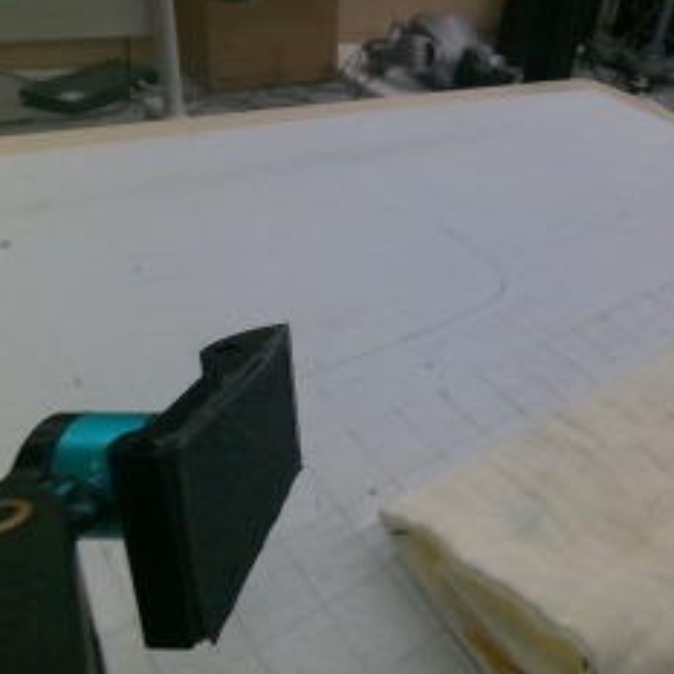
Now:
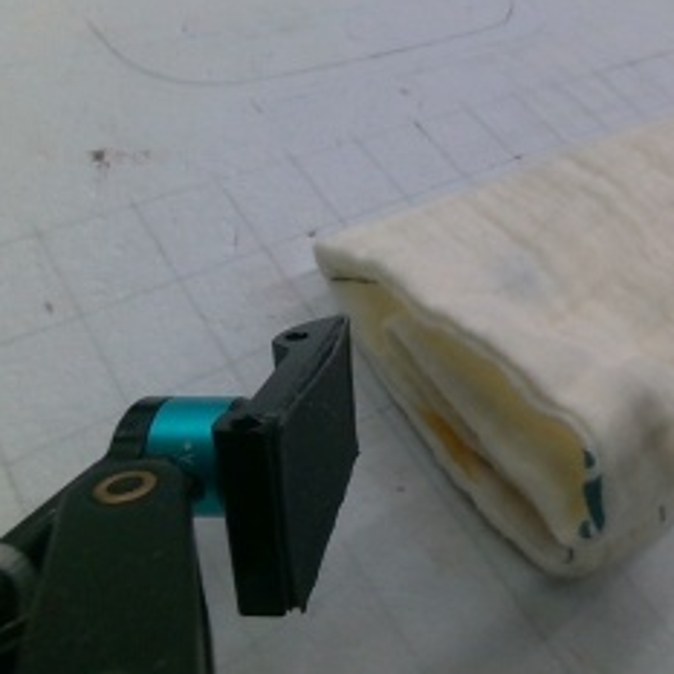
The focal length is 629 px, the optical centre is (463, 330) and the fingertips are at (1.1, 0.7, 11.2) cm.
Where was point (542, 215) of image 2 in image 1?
[541, 469]
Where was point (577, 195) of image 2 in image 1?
[566, 450]
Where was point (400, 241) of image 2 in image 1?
[441, 504]
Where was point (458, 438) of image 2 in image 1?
[496, 653]
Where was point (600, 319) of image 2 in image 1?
[592, 548]
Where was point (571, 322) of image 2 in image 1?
[570, 553]
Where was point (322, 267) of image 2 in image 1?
[384, 524]
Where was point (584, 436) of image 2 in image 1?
[580, 648]
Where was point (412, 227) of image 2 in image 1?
[447, 489]
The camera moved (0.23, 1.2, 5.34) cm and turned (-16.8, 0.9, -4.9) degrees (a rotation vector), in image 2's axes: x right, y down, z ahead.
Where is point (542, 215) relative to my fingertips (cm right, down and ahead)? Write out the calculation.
Match in image 1: (541, 469)
Lens distortion: small
Without the rotation = (541, 469) rotated by (16.8, -0.9, 4.9) degrees = (525, 288)
Disparity in y = 288 - 215 = 73 px
Pixels from centre = 288 - 330 = -42 px
Depth = (focal length * move down - pixels from centre * move ahead) / disparity = (629 * 1.2 - (-42) * 5.34) / 73 = (754.8 - (-224.28)) / 73 = 979.08 / 73 = 13.4 cm
Right of the camera = (x - centre x) * depth / focal length = (542 - 463) * 13.4 / 629 = 1.7 cm
Down from the camera = (y - centre y) * depth / focal length = (215 - 330) * 13.4 / 629 = -2.4 cm
Offset = (right, down, depth) - fingertips = (1.7, -2.4, 13.4) - (1.1, 0.7, 11.2) = (0.6, -3.1, 2.2) cm
If I closed now, would that point be between the fingertips? no
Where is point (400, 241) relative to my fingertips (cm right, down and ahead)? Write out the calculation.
Match in image 1: (441, 504)
Lens distortion: small
Without the rotation = (441, 504) rotated by (16.8, -0.9, 4.9) degrees = (425, 313)
Disparity in y = 313 - 241 = 72 px
Pixels from centre = 313 - 330 = -17 px
Depth = (focal length * move down - pixels from centre * move ahead) / disparity = (629 * 1.2 - (-17) * 5.34) / 72 = (754.8 - (-90.78)) / 72 = 845.58 / 72 = 11.7 cm
Right of the camera = (x - centre x) * depth / focal length = (400 - 463) * 11.7 / 629 = -1.2 cm
Down from the camera = (y - centre y) * depth / focal length = (241 - 330) * 11.7 / 629 = -1.7 cm
Offset = (right, down, depth) - fingertips = (-1.2, -1.7, 11.7) - (1.1, 0.7, 11.2) = (-2.3, -2.4, 0.5) cm
If I closed now, would that point be between the fingertips? no
